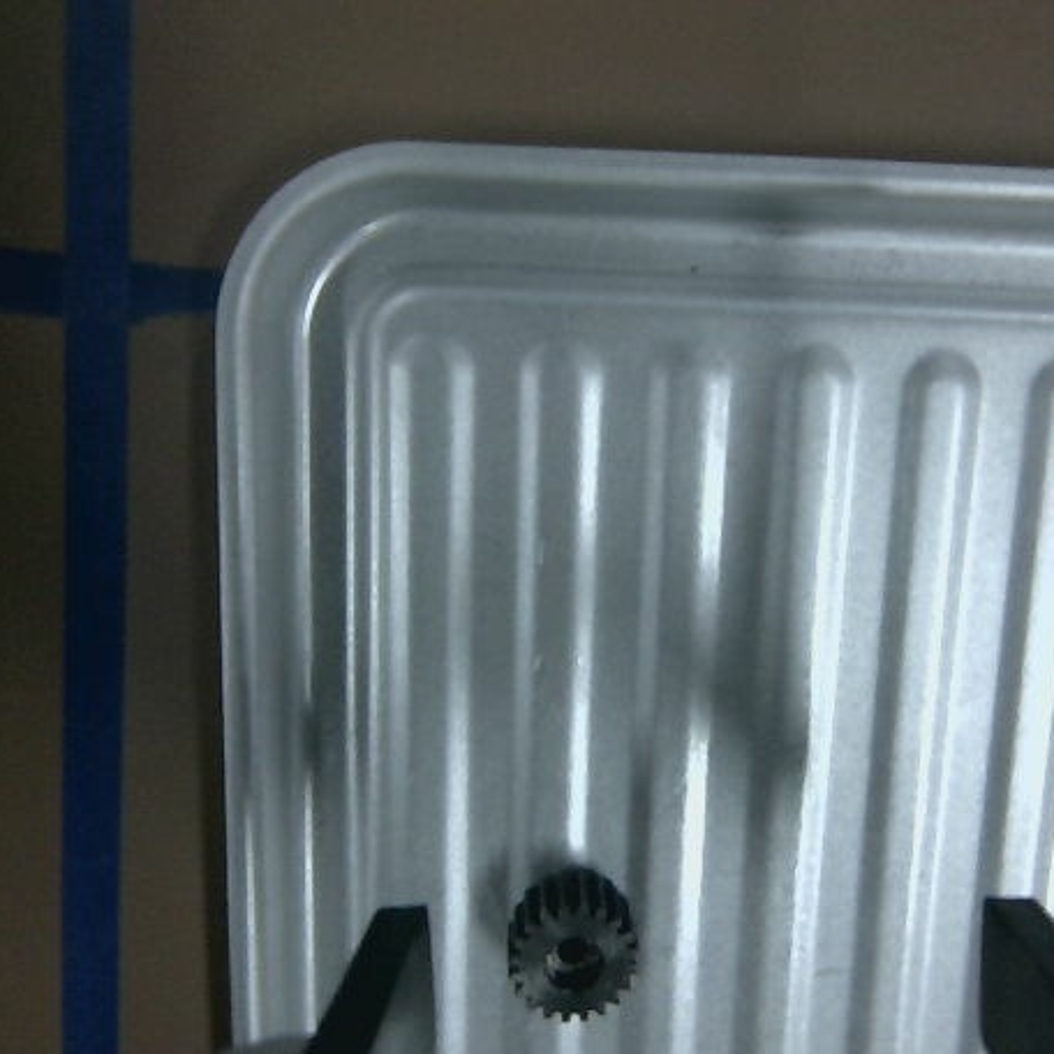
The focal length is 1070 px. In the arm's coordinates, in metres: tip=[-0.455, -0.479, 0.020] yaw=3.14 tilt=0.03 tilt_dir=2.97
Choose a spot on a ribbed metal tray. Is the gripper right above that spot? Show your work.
Ribbed metal tray: pixel (830, 553)
Where the gripper would land: (686, 871)
Error right in the picture ≈ 0.025 m
Error up in the picture ≈ 0.056 m
Picture right, in the arm's axes = (cos(yaw), sin(yaw)) = (cos(3.14), sin(3.14)) = (-1.000, 0.002)
Picture up, in the arm's axes = (-sin(yaw), cos(yaw)) = (-0.002, -1.000)
Move = error right * picture right + error up * picture up = 0.025 * (-1.000, 0.002) + 0.056 * (-0.002, -1.000) = (-0.025, -0.056) m
New position = tip + move = (-0.455, -0.479) + (-0.025, -0.056) = (-0.480, -0.535) m
Distance to move = sqrt((-0.025)^2 + (-0.056)^2) = 0.061 m
Lined up (within 0.02 m)? 0.061 >= 0.02, so no
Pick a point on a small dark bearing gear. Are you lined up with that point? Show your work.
Small dark bearing gear: pixel (574, 941)
Where the gripper would land: (686, 871)
Error right in the picture ≈ -0.019 m
Error up in the picture ≈ -0.008 m
Picture right, in the arm's axes = (cos(yaw), sin(yaw)) = (cos(3.14), sin(3.14)) = (-1.000, 0.002)
Picture up, in the arm's axes = (-sin(yaw), cos(yaw)) = (-0.002, -1.000)
Move = error right * picture right + error up * picture up = -0.019 * (-1.000, 0.002) + (-0.008) * (-0.002, -1.000) = (0.019, 0.008) m
New position = tip + move = (-0.455, -0.479) + (0.019, 0.008) = (-0.436, -0.471) m
Distance to move = sqrt(0.019^2 + 0.008^2) = 0.021 m
Lined up (within 0.02 m)? 0.021 >= 0.02, so no
